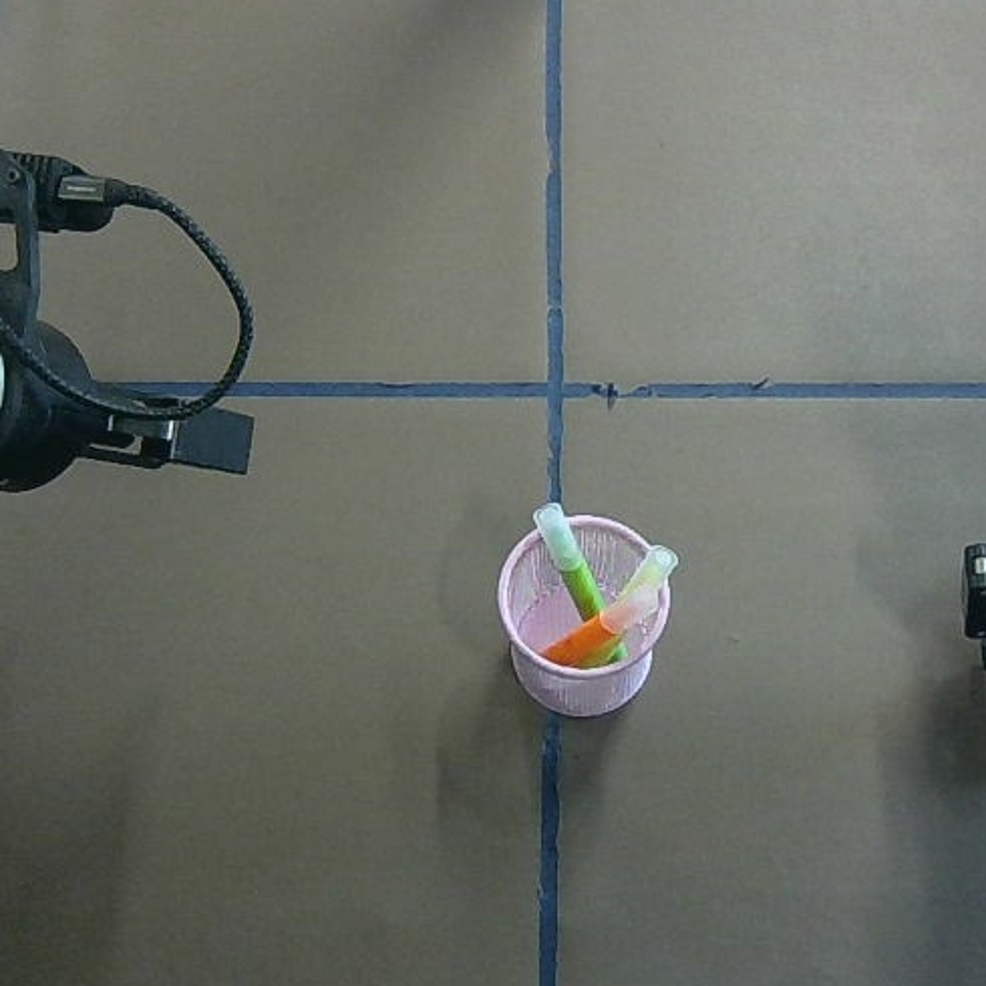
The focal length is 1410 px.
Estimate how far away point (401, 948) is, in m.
0.777
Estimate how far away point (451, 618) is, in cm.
84.6
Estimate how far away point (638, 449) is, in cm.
88.7
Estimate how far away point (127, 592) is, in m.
0.849
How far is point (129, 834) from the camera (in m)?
0.794
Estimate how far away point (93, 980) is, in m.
0.766
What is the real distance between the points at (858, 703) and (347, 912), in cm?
31.7
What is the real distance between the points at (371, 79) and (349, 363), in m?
0.224
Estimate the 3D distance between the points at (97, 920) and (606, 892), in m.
0.284
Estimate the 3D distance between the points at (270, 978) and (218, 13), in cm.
66.6
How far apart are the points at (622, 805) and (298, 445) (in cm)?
30.6
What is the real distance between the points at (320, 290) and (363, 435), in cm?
11.3
